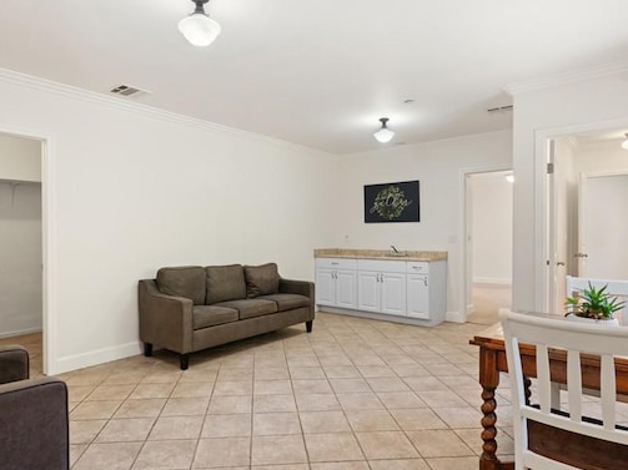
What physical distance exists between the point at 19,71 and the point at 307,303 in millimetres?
3594

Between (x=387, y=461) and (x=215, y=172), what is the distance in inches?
144

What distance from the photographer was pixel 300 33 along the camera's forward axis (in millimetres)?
2563

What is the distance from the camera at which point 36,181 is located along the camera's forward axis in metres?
4.66

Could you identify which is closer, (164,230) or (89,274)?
(89,274)

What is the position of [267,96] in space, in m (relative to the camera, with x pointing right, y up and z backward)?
(-0.45, 1.32, -3.78)

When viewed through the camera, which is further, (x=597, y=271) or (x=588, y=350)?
(x=597, y=271)

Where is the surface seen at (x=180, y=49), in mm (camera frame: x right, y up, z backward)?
(-944, 1307, -2741)

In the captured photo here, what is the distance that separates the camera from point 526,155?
3.62 meters

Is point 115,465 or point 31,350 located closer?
point 115,465

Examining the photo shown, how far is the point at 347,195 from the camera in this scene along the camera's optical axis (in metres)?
6.72

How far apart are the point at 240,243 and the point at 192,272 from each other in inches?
40.4

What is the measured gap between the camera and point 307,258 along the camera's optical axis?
244 inches

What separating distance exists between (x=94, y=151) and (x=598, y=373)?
13.0 feet

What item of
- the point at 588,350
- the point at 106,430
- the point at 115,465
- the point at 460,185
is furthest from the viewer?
the point at 460,185

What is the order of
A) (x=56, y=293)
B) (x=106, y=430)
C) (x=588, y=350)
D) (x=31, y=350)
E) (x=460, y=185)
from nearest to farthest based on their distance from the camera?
(x=588, y=350) < (x=106, y=430) < (x=56, y=293) < (x=31, y=350) < (x=460, y=185)

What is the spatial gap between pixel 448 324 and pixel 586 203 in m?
2.56

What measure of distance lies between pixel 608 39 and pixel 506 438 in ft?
8.86

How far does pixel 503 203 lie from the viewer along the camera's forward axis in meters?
9.40

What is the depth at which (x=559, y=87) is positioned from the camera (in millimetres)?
3489

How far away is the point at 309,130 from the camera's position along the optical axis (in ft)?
16.7

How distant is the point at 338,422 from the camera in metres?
2.57

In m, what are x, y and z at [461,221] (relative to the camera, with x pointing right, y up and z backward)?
(2.00, 0.19, -5.58)
